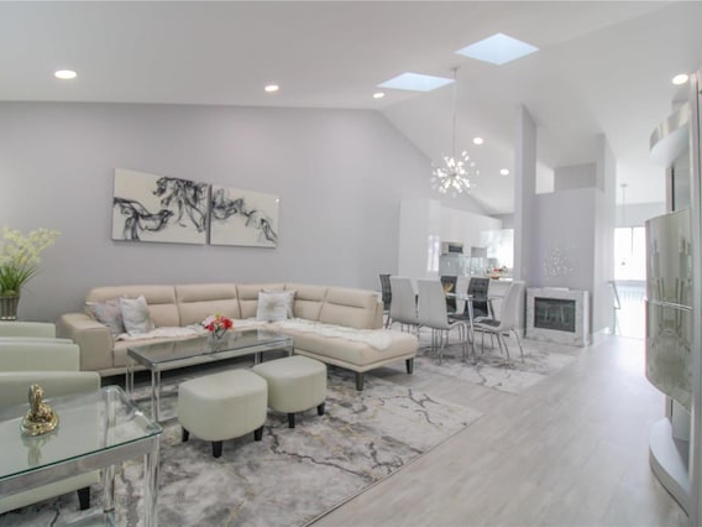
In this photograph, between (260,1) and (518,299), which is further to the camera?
(518,299)

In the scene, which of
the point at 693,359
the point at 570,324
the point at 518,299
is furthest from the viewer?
the point at 570,324

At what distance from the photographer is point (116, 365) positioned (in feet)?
10.5

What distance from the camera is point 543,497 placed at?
1934 mm

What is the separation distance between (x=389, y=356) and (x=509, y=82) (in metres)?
4.95

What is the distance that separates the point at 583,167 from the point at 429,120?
329cm

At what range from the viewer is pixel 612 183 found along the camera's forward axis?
23.1 ft

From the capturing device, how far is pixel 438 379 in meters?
3.94

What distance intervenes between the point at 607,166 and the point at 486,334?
3.75 metres

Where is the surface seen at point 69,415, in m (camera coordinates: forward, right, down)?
(1.49, -1.16, 0.62)

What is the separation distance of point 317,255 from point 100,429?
199 inches

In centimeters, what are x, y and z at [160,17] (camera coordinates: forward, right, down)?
(254, -133, -170)

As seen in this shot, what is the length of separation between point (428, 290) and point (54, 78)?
4365 millimetres

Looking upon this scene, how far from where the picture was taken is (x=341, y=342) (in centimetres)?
364

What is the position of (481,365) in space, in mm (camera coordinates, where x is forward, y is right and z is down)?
(4504, 1570, 1232)

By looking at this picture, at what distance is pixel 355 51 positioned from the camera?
380cm

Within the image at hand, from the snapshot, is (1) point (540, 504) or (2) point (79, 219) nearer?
(1) point (540, 504)

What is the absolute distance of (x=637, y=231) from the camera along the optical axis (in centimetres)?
1019

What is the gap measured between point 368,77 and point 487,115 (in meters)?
3.19

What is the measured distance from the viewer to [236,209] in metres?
5.24

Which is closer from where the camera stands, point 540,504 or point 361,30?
point 540,504

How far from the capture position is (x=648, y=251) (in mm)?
2249

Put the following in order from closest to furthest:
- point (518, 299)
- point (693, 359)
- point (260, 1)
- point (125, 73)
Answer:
point (693, 359)
point (260, 1)
point (125, 73)
point (518, 299)
